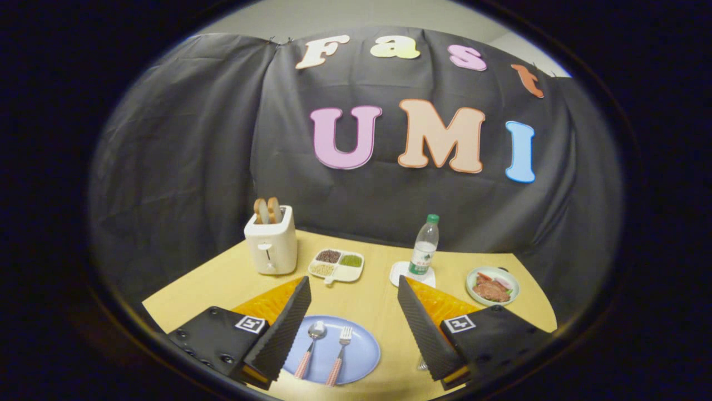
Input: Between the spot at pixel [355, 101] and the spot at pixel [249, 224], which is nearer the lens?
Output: spot at pixel [249, 224]
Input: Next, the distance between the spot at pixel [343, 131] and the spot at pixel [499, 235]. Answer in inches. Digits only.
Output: 33.9
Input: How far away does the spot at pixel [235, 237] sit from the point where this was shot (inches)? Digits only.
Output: 33.5
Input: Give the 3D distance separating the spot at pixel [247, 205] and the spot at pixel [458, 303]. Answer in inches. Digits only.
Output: 41.5
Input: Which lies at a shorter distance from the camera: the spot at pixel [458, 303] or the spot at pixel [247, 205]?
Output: spot at pixel [458, 303]
